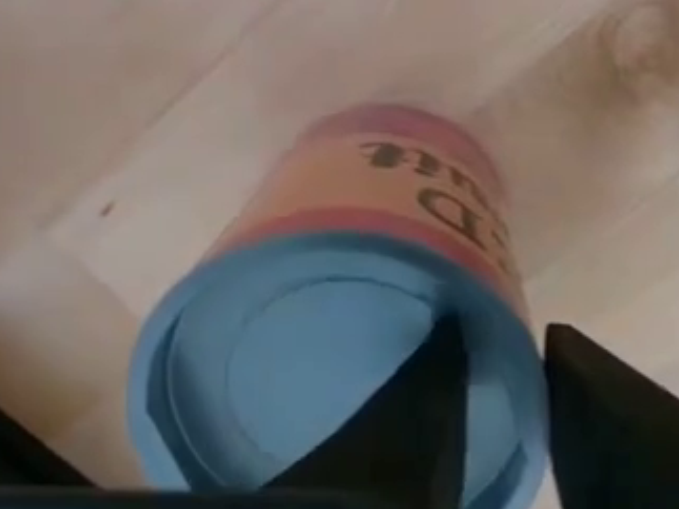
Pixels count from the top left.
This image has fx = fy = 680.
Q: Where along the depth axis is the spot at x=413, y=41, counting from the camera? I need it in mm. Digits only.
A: 155
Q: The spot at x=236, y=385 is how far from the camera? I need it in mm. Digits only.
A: 109
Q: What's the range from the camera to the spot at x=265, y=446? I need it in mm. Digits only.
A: 111
